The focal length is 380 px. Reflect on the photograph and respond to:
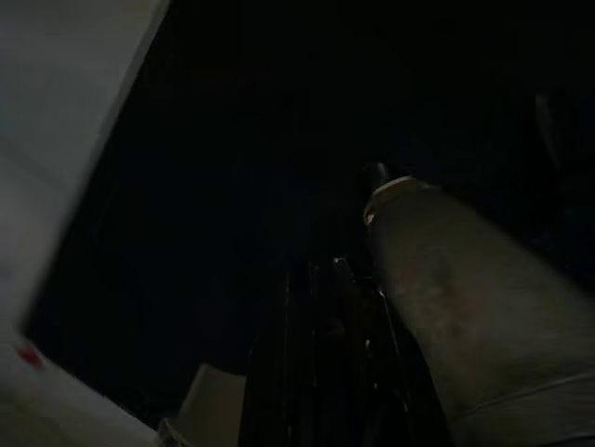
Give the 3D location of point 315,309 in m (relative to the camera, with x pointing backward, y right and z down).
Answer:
(-0.081, 0.003, 0.019)

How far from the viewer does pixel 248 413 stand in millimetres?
64

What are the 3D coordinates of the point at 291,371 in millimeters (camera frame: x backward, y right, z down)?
(-67, -2, 26)

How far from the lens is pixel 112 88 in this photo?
24.44 inches

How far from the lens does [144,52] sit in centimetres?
60.1

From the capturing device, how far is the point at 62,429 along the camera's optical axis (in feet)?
2.704

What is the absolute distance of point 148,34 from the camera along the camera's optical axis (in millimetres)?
593

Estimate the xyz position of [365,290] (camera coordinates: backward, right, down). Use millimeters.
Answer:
(-85, 14, 15)

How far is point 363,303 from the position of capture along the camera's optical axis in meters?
0.080

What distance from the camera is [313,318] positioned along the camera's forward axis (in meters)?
0.078

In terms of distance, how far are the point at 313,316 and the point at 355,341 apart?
0.010 m

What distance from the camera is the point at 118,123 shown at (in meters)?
0.638

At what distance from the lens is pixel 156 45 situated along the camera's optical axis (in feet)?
1.939
